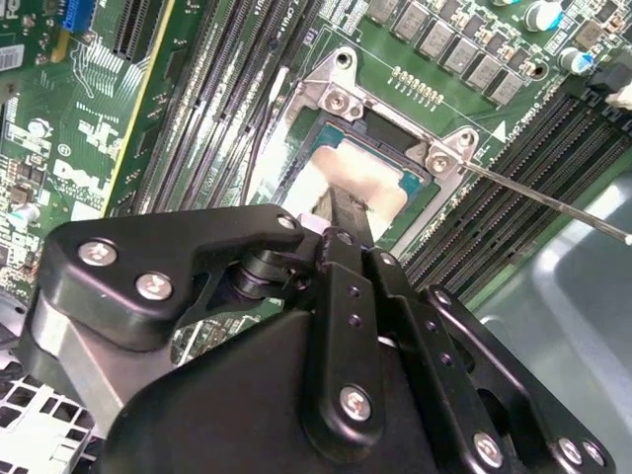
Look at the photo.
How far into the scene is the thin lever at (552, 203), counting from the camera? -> 10.8 cm
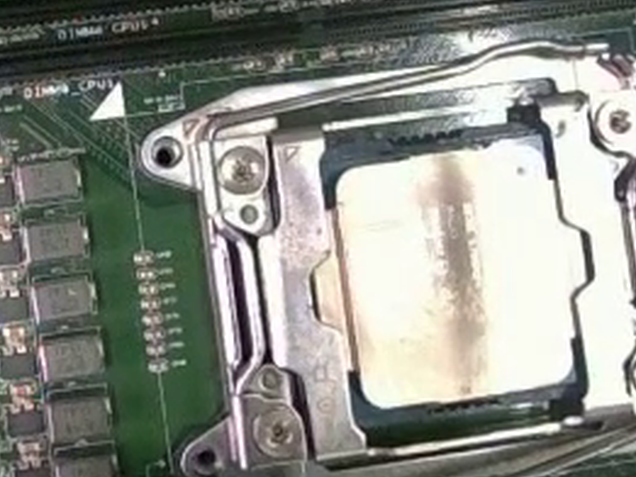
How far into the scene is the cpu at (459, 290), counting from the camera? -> 17.8 cm
